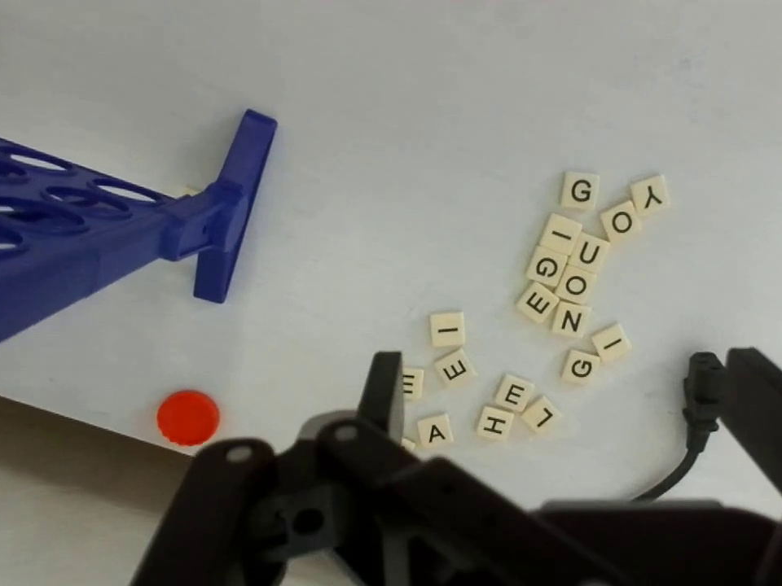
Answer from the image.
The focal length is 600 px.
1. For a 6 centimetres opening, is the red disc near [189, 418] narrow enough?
Yep.
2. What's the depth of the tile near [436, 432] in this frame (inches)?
13.8 inches.
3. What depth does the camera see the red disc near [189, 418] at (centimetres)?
33.5 centimetres.
